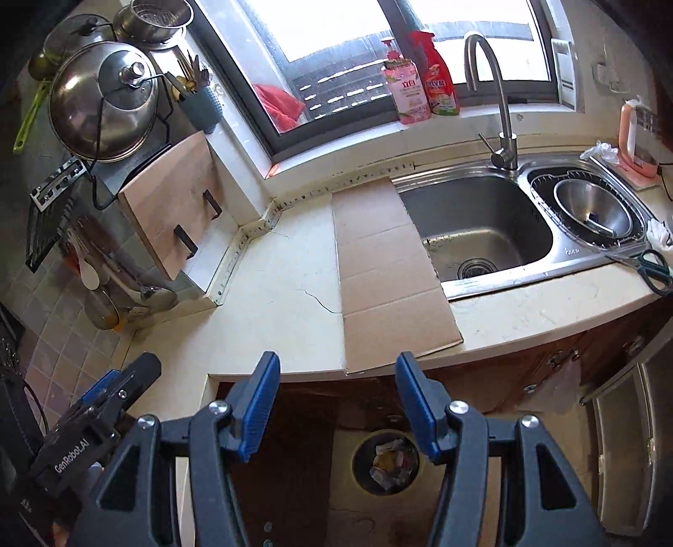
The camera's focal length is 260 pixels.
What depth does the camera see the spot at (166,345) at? 58.9 centimeters.
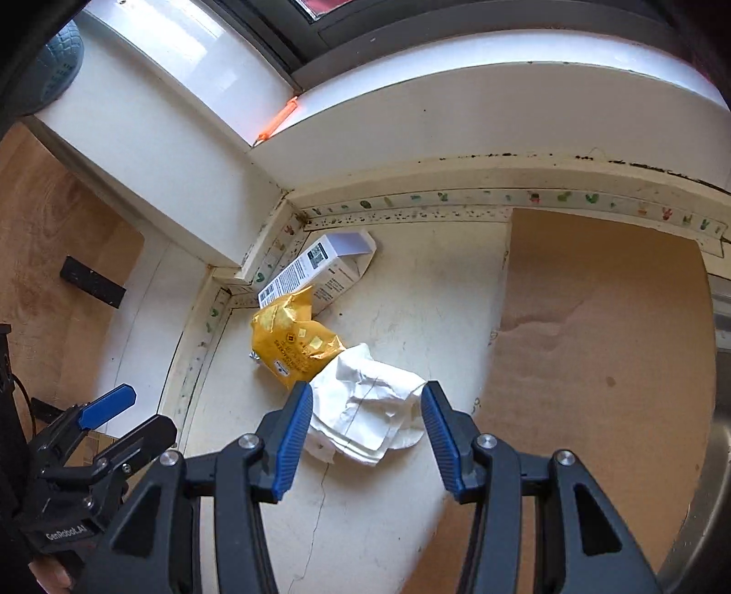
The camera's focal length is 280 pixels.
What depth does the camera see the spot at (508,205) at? 18.4 centimeters.
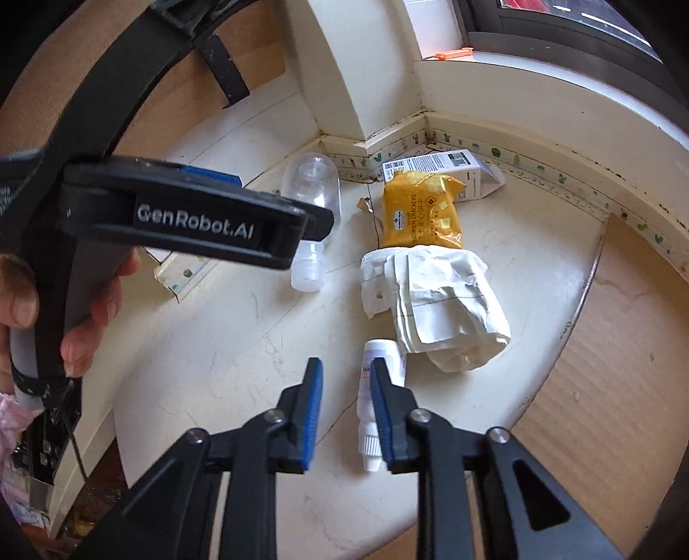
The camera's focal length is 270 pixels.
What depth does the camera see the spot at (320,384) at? 11.2 centimeters.
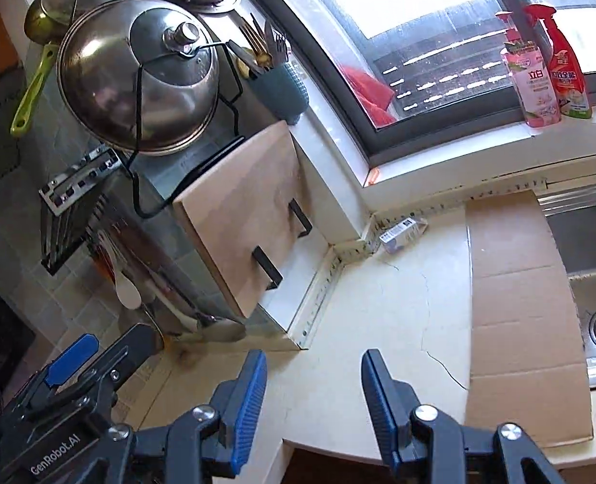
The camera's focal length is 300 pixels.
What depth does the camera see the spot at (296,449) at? 42.6 centimeters.
